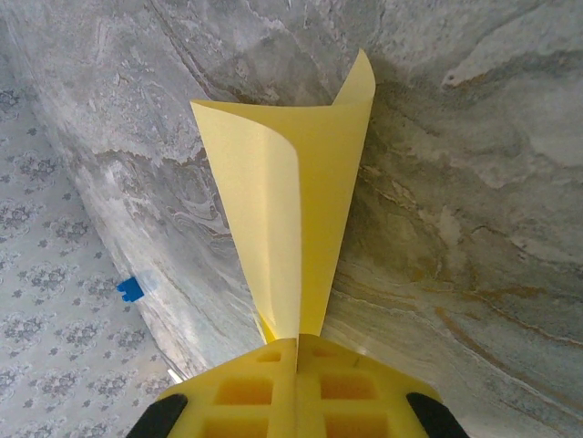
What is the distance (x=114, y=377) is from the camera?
2.179 feet

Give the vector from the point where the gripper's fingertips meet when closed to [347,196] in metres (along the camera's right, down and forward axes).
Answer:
(0.014, -0.042, 0.003)

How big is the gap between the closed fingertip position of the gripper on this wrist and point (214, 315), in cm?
19.6

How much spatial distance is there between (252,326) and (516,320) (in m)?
0.16

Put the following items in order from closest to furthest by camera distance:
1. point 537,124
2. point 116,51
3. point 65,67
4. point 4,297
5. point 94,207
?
point 537,124
point 116,51
point 65,67
point 94,207
point 4,297

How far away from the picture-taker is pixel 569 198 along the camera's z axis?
0.06 meters

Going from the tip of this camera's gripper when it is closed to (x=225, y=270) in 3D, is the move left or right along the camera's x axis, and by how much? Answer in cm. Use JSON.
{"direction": "left", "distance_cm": 4.1}

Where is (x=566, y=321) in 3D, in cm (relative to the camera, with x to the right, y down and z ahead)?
(5.7, 2.1, 7.4)

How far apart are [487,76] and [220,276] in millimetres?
190

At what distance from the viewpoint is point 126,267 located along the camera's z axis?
0.53m

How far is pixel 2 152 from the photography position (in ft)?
1.81

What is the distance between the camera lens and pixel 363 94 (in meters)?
0.08

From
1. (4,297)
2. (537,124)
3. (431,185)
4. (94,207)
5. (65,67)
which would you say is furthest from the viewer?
(4,297)

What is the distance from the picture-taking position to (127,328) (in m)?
0.68

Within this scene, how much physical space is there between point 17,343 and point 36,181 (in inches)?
10.50

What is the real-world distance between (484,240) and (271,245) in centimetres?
7.0

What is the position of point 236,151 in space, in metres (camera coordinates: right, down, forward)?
(-0.018, -0.022, 0.116)

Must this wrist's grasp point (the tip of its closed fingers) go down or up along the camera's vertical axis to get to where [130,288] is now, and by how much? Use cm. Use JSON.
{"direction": "down", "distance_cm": 6.2}

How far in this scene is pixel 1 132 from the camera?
55.2 centimetres

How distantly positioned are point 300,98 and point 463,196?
2.08 inches

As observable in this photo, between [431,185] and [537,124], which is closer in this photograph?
[537,124]

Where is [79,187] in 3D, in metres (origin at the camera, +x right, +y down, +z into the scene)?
(-0.313, -0.047, 0.519)

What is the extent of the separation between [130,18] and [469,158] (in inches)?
6.39

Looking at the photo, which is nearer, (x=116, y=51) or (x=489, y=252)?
(x=489, y=252)

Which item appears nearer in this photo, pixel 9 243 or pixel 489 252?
pixel 489 252

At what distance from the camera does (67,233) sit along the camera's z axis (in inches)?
24.06

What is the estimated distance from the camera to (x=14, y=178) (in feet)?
1.85
